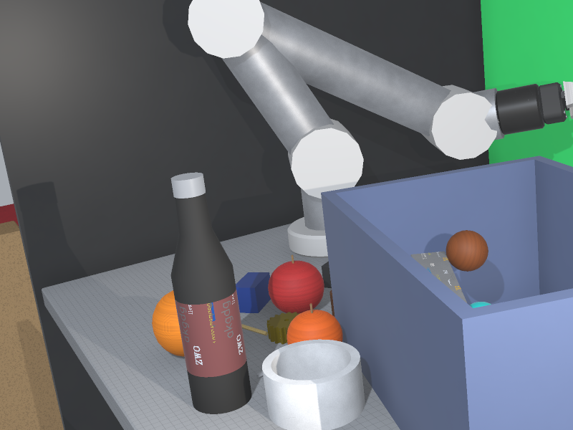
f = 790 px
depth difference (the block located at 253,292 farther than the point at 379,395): 237 millimetres.
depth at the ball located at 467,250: 795 millimetres.
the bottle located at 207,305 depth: 734 millimetres.
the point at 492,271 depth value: 912 millimetres.
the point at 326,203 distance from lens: 843 millimetres.
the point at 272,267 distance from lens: 1159 millimetres.
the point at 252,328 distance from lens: 943 millimetres.
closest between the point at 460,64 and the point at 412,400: The point at 412,400.
